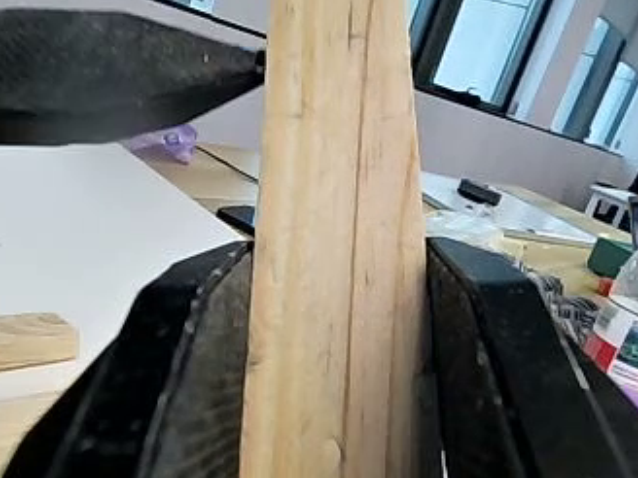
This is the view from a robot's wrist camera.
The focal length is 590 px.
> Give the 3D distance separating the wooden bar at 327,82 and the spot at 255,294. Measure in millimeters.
40 millimeters
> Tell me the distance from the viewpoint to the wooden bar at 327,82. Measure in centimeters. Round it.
10 centimeters
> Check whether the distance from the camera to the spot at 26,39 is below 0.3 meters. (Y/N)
Y
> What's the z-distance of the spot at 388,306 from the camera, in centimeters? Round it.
9 centimeters
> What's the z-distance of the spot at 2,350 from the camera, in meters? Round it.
0.37 meters
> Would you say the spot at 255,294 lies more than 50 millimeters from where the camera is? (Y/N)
Y
